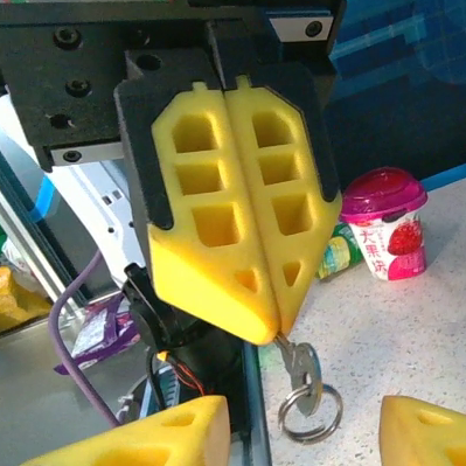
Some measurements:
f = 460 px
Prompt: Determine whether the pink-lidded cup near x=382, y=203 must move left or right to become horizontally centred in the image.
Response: Left

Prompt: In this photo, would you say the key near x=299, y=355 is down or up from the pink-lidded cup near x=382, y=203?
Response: Down

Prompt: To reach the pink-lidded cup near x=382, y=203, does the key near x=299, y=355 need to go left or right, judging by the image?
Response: Right

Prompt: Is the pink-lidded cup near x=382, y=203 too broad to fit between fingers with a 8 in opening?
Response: No

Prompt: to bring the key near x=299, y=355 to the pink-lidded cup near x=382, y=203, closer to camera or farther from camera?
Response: Farther

